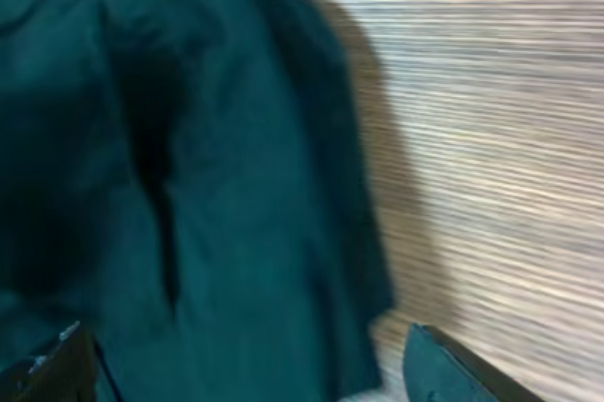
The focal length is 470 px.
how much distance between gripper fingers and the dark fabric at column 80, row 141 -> roughly 13.0 cm
